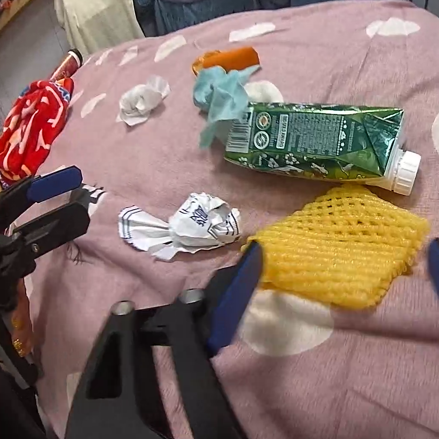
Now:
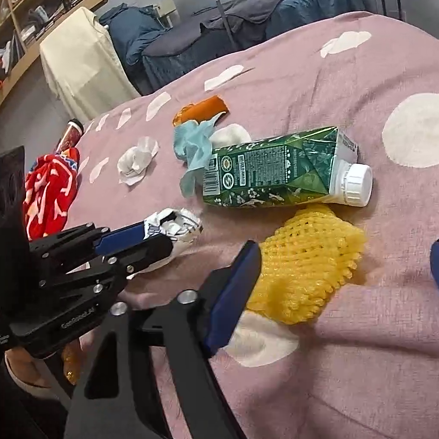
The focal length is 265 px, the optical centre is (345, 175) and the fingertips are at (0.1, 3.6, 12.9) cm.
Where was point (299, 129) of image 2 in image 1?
[344, 102]
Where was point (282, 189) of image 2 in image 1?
[330, 161]
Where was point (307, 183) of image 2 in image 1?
[362, 160]
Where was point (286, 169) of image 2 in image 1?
[339, 141]
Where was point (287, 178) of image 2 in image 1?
[339, 150]
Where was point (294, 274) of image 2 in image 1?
[344, 256]
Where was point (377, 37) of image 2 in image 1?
[426, 31]
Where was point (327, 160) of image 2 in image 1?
[388, 142]
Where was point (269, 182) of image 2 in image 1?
[314, 150]
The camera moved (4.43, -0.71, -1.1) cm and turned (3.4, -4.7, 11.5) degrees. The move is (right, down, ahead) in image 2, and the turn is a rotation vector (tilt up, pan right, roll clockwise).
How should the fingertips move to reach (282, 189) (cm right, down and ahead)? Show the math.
Match in image 1: (330, 161)
Lens distortion: small
With the camera's turn undone = (330, 161) rotated by (-3.4, 4.7, -11.5) degrees = (351, 178)
Shift in x = 351 - 282 = 69 px
Pixels from centre = 351 - 345 = 6 px
Depth = (focal length × move right - pixels from centre × move ahead) / shift = (265 × 4.43 - 6 × (-1.1)) / 69 = (1173.95 - (-6.6)) / 69 = 1180.55 / 69 = 17.1 cm
Right of the camera = (x - centre x) × depth / focal length = (282 - 345) × 17.1 / 265 = -4.1 cm
Down from the camera = (y - centre y) × depth / focal length = (189 - 175) × 17.1 / 265 = 0.9 cm
Offset = (right, down, depth) - fingertips = (-4.1, 0.9, 17.1) - (0.1, 3.6, 12.9) = (-4.2, -2.7, 4.2) cm
Between the fingers? no
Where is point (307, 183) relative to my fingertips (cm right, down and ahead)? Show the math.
Match in image 1: (362, 160)
Lens distortion: small
With the camera's turn undone = (362, 160) rotated by (-3.4, 4.7, -11.5) degrees = (382, 170)
Shift in x = 382 - 307 = 75 px
Pixels from centre = 382 - 345 = 37 px
Depth = (focal length × move right - pixels from centre × move ahead) / shift = (265 × 4.43 - 37 × (-1.1)) / 75 = (1173.95 - (-40.7)) / 75 = 1214.65 / 75 = 16.2 cm
Right of the camera = (x - centre x) × depth / focal length = (307 - 345) × 16.2 / 265 = -2.3 cm
Down from the camera = (y - centre y) × depth / focal length = (183 - 175) × 16.2 / 265 = 0.5 cm
Offset = (right, down, depth) - fingertips = (-2.3, 0.5, 16.2) - (0.1, 3.6, 12.9) = (-2.4, -3.1, 3.3) cm
Between the fingers? no
